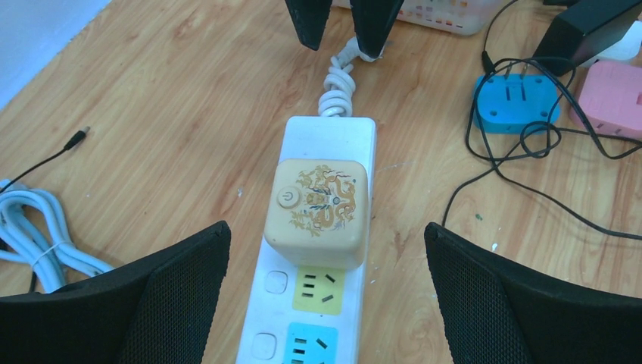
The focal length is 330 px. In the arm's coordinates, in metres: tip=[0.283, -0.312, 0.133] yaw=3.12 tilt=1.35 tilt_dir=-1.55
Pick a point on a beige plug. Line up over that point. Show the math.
Beige plug: at (315, 231)
Where the gripper would land: (336, 247)
Error right in the picture ≈ -0.012 m
Error up in the picture ≈ 0.008 m
Picture right, in the arm's axes = (cos(yaw), sin(yaw)) = (cos(3.12), sin(3.12)) = (-1.000, 0.022)
Picture up, in the arm's axes = (-sin(yaw), cos(yaw)) = (-0.022, -1.000)
Move = error right · picture right + error up · picture up = -0.012 · (-1.000, 0.022) + 0.008 · (-0.022, -1.000) = (0.012, -0.008) m
Goal = tip + move = (0.283, -0.312) + (0.012, -0.008) = (0.295, -0.320) m
Length of the move = √(0.012² + (-0.008)²) = 0.014 m
Lined up before moving (within 0.02 m)? 0.014 < 0.02, so yes
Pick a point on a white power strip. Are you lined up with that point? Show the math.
White power strip: at (282, 327)
Where the gripper would land: (336, 247)
Error right in the picture ≈ -0.046 m
Error up in the picture ≈ -0.037 m
Picture right, in the arm's axes = (cos(yaw), sin(yaw)) = (cos(3.12), sin(3.12)) = (-1.000, 0.022)
Picture up, in the arm's axes = (-sin(yaw), cos(yaw)) = (-0.022, -1.000)
Move = error right · picture right + error up · picture up = -0.046 · (-1.000, 0.022) + (-0.037) · (-0.022, -1.000) = (0.047, 0.036) m
Goal = tip + move = (0.283, -0.312) + (0.047, 0.036) = (0.330, -0.276) m
Length of the move = √(0.047² + 0.036²) = 0.059 m
Lined up (within 0.02 m)? 0.059 ≥ 0.02, so no
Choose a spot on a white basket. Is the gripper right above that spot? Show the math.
White basket: at (460, 17)
Where the gripper would land: (336, 247)
Error right in the picture ≈ 0.111 m
Error up in the picture ≈ 0.238 m
Picture right, in the arm's axes = (cos(yaw), sin(yaw)) = (cos(3.12), sin(3.12)) = (-1.000, 0.022)
Picture up, in the arm's axes = (-sin(yaw), cos(yaw)) = (-0.022, -1.000)
Move = error right · picture right + error up · picture up = 0.111 · (-1.000, 0.022) + 0.238 · (-0.022, -1.000) = (-0.116, -0.236) m
Goal = tip + move = (0.283, -0.312) + (-0.116, -0.236) = (0.167, -0.548) m
Length of the move = √((-0.116)² + (-0.236)²) = 0.263 m
Lined up (within 0.02 m)? 0.263 ≥ 0.02, so no
